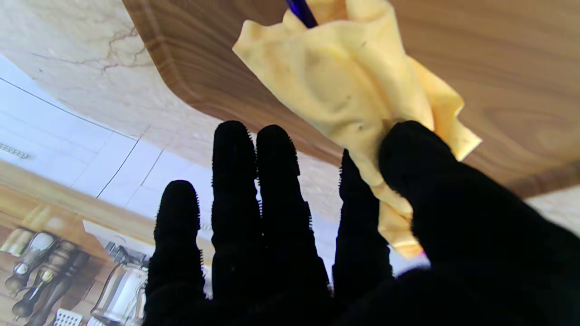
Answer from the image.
What's the depth of the surface at column 220, row 242 in this frame?
Somewhere near 11 cm.

how far apart the surface at column 220, row 242 and the surface at column 146, row 193
It's about 42 cm.

Assess if the surface at column 107, row 161 is at a larger distance from the camera than the surface at column 203, row 87. (Y/N)
Y

The surface at column 104, row 307 from the surface at column 203, row 87, distance?
Best guess: 40 cm.

Which is closer to the camera if you compare the surface at column 146, row 193 and the surface at column 385, row 122?
The surface at column 385, row 122 is in front.

